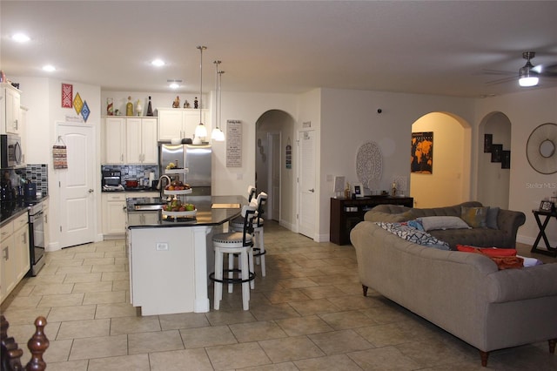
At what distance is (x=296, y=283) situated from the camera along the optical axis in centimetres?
566

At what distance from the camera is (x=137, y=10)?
12.7ft

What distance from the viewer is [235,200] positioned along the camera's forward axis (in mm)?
6746

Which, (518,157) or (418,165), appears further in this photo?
(418,165)

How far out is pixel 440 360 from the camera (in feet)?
11.8

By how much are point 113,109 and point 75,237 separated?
245 cm

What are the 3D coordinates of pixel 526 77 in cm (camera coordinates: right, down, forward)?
(282, -123, 530)

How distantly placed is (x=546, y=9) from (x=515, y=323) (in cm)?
252

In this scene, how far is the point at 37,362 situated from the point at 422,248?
126 inches

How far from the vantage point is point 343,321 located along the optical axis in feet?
14.5

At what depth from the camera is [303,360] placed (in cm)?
358

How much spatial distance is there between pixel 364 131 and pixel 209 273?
170 inches

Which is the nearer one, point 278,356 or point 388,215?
point 278,356

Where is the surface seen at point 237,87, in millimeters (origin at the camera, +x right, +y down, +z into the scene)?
(-713, -1688, 8055)

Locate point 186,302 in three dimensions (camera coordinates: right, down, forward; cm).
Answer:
(-90, 115, 459)

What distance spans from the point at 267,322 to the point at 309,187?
14.8 feet

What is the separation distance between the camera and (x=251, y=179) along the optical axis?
8.87 m

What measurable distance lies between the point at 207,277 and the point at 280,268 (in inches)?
61.6

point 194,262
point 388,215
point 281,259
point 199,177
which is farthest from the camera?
point 199,177

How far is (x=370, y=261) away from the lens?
4801 mm

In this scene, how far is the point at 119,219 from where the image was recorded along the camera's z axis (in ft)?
27.2

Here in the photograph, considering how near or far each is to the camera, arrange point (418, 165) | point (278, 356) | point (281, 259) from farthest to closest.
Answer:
1. point (418, 165)
2. point (281, 259)
3. point (278, 356)

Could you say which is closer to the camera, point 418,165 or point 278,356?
point 278,356
